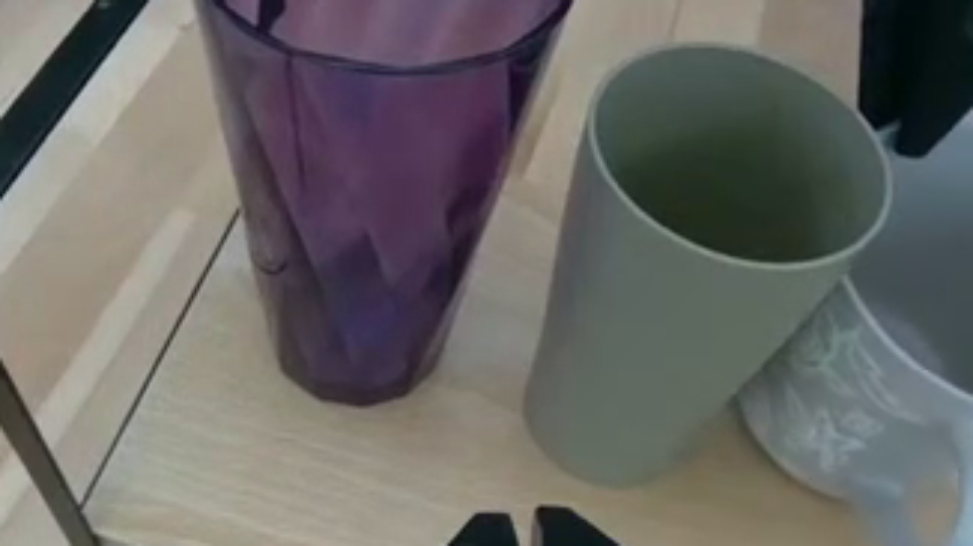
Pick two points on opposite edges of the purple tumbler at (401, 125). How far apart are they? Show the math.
Real size ~ 7.3 cm
Opposite edges: (210, 54), (506, 165)
Apparent size = sqrt((506 - 210)**2 + (165 - 54)**2) = 316 px
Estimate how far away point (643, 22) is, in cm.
53.0
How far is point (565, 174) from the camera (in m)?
0.460
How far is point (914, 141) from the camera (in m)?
0.291
